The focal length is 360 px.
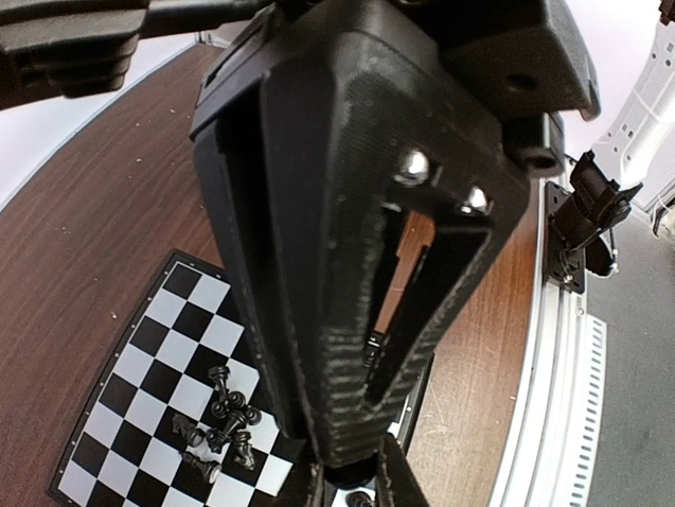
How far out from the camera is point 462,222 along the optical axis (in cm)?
7.7

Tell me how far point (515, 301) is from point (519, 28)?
400 millimetres

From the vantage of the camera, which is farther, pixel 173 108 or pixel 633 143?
pixel 173 108

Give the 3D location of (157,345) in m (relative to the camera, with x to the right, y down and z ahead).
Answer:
(-0.164, 0.082, 0.290)

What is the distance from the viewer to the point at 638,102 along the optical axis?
0.242 m

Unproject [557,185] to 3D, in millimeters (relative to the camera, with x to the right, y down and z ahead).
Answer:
(364, -116, 507)

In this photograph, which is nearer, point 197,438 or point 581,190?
point 197,438

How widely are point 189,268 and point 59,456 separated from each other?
0.226 metres

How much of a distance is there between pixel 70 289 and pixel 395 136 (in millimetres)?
409

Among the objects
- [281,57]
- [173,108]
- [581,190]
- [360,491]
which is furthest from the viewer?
[173,108]

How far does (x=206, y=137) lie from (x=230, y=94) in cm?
1.3

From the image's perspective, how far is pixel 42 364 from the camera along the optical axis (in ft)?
0.886

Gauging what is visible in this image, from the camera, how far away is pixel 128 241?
36.0cm

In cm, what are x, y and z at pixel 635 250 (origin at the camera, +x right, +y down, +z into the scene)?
(51.0, -0.9, 46.6)

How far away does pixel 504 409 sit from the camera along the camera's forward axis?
313mm

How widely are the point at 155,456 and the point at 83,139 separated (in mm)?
466

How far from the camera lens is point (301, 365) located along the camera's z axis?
6.3cm

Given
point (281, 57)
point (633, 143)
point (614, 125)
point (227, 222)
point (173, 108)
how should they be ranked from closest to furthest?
point (281, 57) → point (227, 222) → point (633, 143) → point (614, 125) → point (173, 108)

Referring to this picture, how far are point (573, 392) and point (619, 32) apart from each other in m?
0.562

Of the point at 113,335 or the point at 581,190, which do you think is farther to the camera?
the point at 581,190

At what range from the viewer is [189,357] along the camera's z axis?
0.948ft

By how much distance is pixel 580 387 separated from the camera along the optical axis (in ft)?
1.082

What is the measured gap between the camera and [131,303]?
1.059 feet
